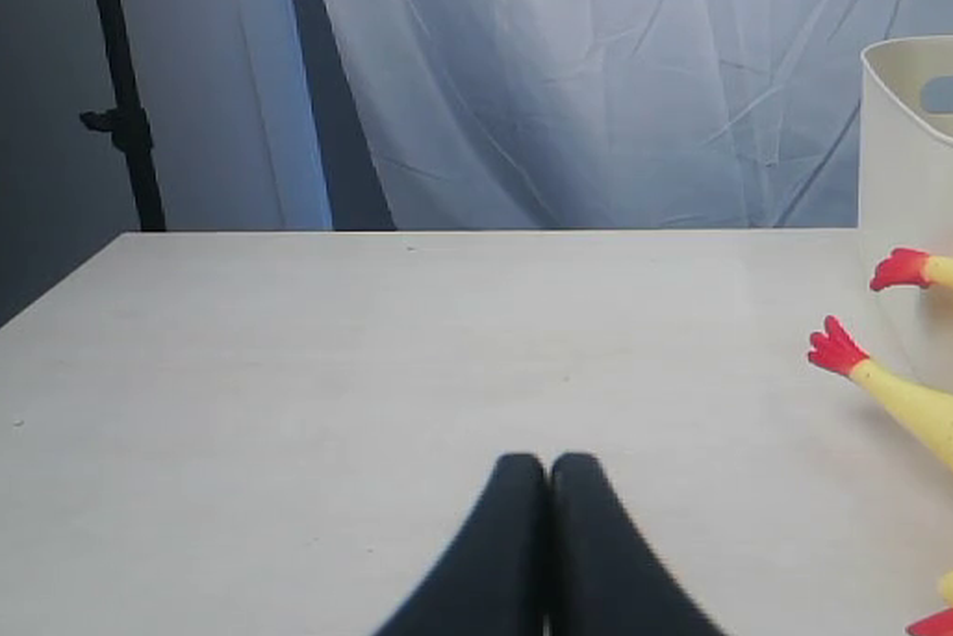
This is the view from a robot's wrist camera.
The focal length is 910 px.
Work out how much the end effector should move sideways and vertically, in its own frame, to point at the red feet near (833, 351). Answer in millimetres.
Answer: Move 143 mm to the right and 124 mm down.
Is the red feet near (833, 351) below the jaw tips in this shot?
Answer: No.
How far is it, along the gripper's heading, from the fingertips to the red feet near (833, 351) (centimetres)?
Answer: About 31.1 cm.
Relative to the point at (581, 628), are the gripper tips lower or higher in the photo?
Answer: The gripper tips are higher in the photo.
